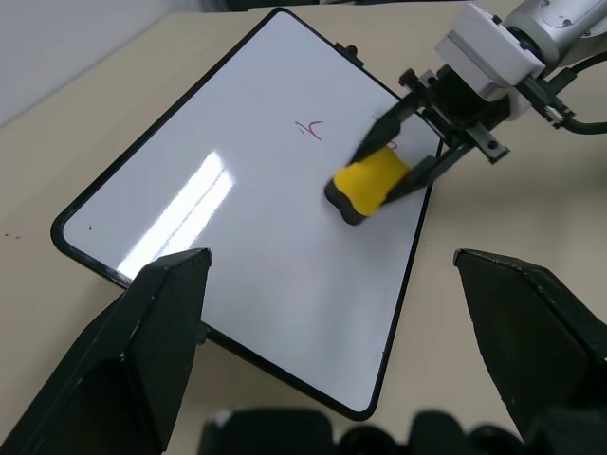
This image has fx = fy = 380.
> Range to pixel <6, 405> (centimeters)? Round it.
Depth: 24 centimeters.
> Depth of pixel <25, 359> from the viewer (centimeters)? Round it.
Estimated at 26 centimeters.
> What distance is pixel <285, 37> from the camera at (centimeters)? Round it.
Roughly 30 centimeters from the viewpoint.
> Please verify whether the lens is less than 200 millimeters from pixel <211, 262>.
Yes
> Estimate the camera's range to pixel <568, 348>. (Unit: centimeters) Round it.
Maybe 6 centimeters.
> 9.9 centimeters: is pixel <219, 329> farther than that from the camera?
Yes
